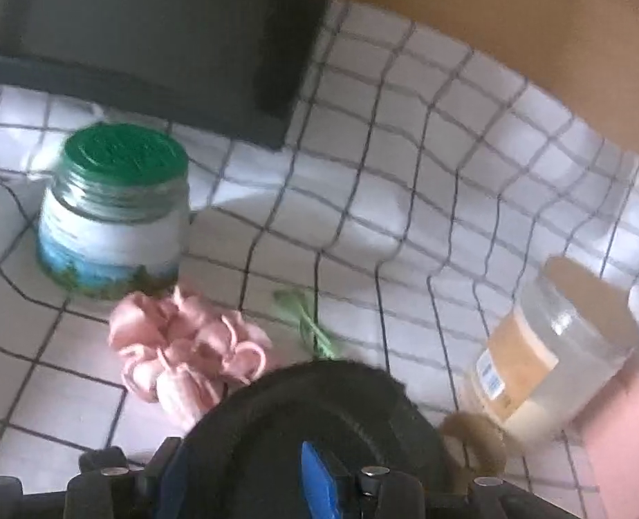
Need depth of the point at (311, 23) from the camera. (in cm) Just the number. 25.0
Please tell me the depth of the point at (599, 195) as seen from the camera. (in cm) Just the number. 42.4
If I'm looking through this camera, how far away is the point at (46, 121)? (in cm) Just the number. 33.2
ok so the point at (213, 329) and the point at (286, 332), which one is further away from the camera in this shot point at (286, 332)
